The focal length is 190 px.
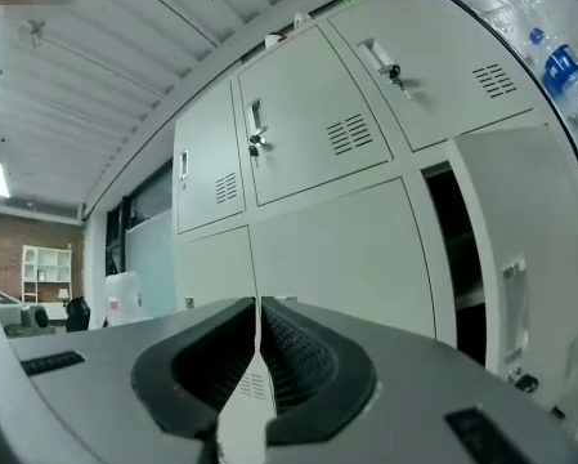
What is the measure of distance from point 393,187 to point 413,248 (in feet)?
0.300

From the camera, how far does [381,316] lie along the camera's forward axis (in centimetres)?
27.3

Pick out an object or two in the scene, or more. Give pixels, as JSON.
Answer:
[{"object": "door", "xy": [524, 262]}]

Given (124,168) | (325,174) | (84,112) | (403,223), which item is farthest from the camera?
(124,168)

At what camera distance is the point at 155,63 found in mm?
965

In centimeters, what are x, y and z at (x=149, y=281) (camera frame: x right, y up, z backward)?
(-157.1, -62.6, -190.4)

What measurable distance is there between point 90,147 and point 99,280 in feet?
7.639

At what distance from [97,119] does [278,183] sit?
7.615 feet

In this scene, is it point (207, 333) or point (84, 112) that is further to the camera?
point (84, 112)

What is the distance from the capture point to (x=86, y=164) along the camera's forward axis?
5.664 feet

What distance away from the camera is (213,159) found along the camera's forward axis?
45.8cm

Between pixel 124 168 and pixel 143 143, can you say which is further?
pixel 124 168

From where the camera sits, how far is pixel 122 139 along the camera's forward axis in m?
1.610

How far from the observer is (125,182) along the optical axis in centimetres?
204.2

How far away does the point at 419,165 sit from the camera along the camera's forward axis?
0.259 metres

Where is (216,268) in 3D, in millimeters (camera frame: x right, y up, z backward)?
(-161, -87, -424)

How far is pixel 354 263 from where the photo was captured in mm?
297

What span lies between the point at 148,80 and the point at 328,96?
5.829 ft
